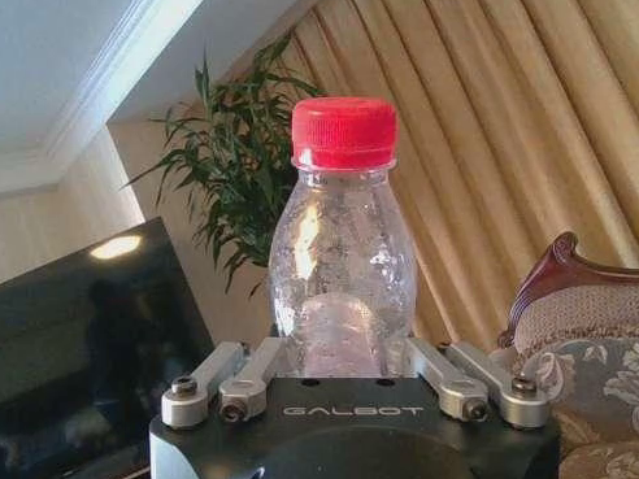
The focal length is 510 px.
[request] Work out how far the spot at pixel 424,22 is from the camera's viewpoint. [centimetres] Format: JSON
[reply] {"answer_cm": 223.9}
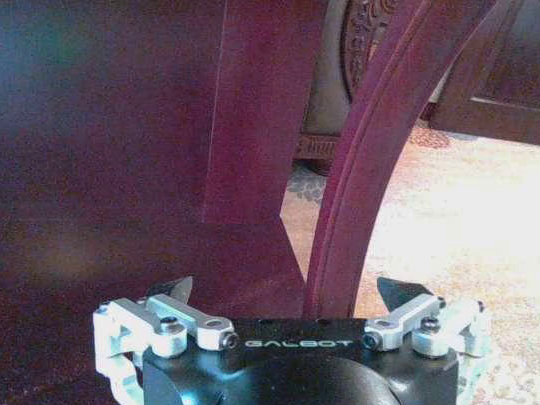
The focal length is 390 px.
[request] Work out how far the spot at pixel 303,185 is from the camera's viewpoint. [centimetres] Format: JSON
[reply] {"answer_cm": 123.9}
